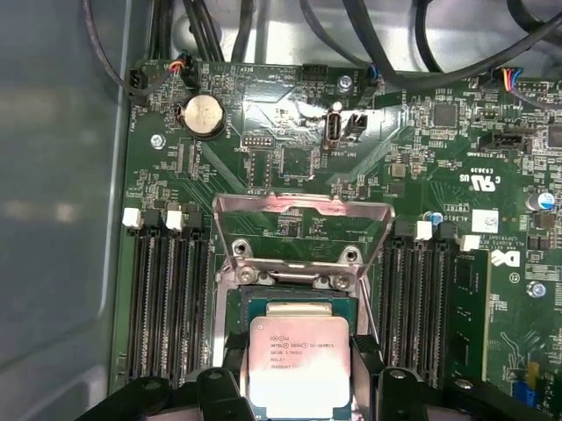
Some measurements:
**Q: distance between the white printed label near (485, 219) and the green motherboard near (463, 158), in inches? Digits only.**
1.3

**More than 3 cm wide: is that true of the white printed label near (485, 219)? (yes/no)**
No.

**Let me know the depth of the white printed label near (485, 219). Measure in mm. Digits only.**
175

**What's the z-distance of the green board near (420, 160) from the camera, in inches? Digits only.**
7.0

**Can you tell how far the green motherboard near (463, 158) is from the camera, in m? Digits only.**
0.177

